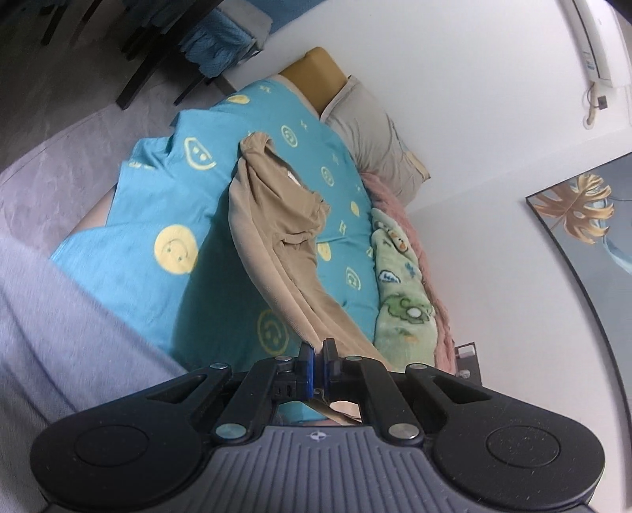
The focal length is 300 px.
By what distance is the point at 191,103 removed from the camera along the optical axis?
3.436 feet

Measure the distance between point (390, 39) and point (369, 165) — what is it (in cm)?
65.9

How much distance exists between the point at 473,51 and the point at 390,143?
688 millimetres

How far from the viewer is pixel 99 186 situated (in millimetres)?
622

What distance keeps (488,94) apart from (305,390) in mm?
1659

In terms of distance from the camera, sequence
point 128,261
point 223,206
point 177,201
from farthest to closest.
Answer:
1. point 223,206
2. point 177,201
3. point 128,261

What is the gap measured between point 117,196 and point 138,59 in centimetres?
106.8

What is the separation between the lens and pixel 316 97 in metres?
1.11

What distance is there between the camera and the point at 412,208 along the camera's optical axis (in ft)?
5.59

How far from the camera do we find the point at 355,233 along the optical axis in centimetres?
98.6

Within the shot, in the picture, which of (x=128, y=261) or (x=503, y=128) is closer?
(x=128, y=261)

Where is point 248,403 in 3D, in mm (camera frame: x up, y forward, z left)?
(-34, 72, 19)

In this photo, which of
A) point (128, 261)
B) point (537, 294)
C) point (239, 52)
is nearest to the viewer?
point (128, 261)

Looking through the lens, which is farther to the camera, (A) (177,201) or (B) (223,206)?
(B) (223,206)

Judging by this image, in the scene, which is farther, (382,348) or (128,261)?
(382,348)

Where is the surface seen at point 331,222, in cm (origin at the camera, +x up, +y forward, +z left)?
(14.9, 83.2, -3.7)

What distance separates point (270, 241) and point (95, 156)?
0.65 m

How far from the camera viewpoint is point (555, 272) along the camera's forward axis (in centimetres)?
93.2

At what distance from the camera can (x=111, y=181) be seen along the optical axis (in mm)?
660

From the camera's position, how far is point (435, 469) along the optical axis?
0.05 m

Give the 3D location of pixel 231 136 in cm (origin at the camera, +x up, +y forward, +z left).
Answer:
(29.4, 55.7, 18.6)

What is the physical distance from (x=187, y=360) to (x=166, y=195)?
23.1 cm

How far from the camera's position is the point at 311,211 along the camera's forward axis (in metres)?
0.65
